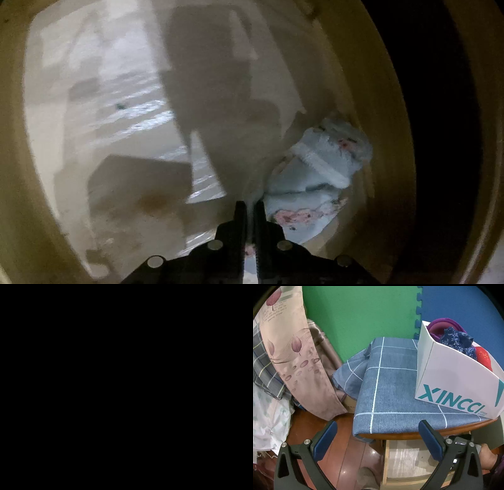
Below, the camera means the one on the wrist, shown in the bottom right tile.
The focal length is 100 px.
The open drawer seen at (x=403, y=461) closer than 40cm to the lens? yes
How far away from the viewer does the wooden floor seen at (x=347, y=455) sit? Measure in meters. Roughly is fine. 0.50
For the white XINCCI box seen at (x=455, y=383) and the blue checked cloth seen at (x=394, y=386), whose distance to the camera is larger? blue checked cloth
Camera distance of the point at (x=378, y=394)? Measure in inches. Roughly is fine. 7
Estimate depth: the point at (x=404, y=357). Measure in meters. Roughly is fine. 0.26
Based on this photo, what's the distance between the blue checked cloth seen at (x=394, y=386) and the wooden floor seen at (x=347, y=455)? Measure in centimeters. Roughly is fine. 56
